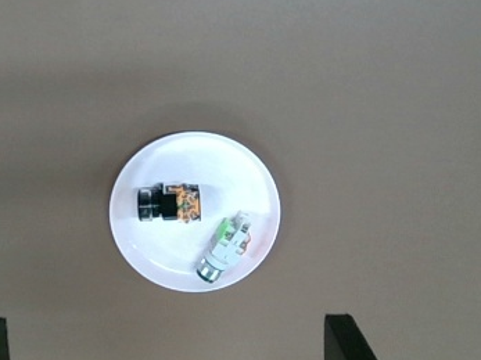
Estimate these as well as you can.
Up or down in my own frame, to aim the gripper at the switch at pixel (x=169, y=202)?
It's down in the gripper's frame.

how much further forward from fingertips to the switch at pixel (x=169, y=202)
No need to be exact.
Looks like 399 mm.

